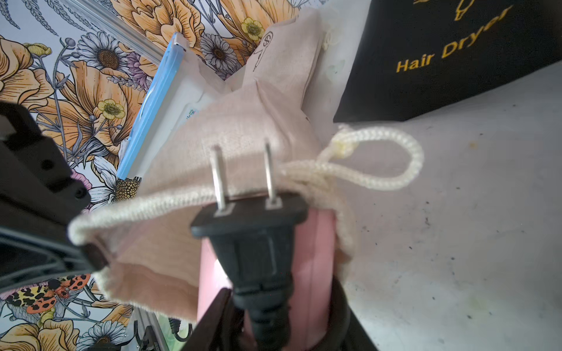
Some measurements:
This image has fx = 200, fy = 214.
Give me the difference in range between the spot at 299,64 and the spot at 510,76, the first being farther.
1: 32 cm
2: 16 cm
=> 2
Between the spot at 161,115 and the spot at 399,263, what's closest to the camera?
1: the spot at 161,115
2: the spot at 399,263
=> 2
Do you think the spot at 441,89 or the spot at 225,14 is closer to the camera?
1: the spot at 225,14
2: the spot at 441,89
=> 2
